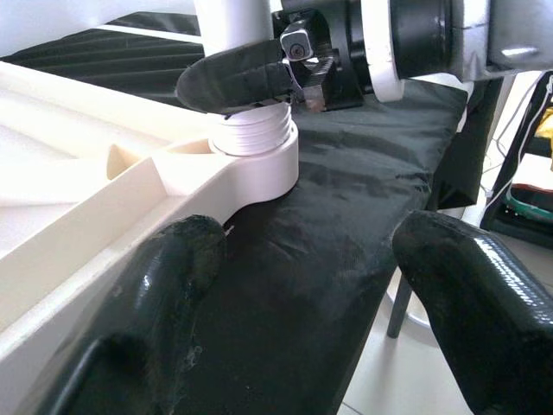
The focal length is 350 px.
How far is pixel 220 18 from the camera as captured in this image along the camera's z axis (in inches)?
6.51

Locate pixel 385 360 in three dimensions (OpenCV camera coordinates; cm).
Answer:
(25.1, 35.6, 81.5)

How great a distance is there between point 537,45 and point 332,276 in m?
0.126

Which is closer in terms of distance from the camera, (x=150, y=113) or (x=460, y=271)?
(x=460, y=271)

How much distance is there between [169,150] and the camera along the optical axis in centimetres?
21.1

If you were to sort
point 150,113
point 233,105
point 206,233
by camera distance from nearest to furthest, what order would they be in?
point 206,233 < point 233,105 < point 150,113

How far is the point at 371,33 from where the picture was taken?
0.453ft

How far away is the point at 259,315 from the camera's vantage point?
0.168 metres

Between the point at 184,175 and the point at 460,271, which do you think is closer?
the point at 460,271

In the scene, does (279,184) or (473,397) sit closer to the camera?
(473,397)

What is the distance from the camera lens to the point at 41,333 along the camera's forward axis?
12.1 cm

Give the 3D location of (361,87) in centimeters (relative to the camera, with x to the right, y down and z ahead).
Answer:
(3.7, -5.3, 15.4)

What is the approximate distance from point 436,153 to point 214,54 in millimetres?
174

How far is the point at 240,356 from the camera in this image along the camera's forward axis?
6.03 inches

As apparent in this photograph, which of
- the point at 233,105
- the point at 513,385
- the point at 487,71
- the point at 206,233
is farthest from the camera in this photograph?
the point at 233,105

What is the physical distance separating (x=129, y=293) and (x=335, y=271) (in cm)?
13.4

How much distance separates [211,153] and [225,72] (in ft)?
0.219

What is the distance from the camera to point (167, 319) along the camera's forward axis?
0.211ft

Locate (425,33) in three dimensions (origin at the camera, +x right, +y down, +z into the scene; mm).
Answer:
(57, -67, 134)

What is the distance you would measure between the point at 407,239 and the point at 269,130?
131 millimetres

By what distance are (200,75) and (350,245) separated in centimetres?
11.9

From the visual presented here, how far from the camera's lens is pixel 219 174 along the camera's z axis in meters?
0.200

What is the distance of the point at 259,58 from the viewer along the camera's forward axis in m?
0.155
